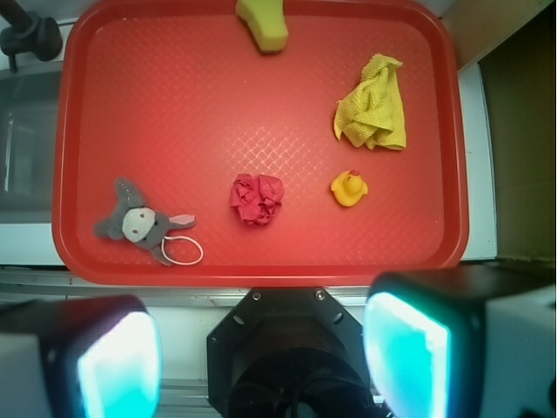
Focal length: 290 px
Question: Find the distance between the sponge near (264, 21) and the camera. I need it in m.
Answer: Its depth is about 0.276 m.

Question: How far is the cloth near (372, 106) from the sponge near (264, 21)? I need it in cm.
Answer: 13.7 cm

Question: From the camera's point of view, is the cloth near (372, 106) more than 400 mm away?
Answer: nope

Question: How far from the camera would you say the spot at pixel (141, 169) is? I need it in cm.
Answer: About 28.6 cm from the camera.

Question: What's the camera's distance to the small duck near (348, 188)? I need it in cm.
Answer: 27.2 cm.

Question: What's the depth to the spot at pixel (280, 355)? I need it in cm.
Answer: It's 19.9 cm away.

